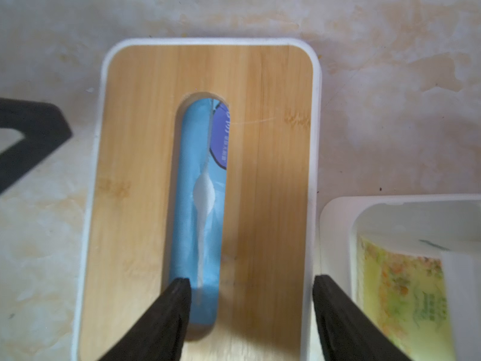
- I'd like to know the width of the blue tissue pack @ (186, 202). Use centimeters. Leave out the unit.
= 3
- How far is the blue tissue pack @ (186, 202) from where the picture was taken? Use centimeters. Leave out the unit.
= 11
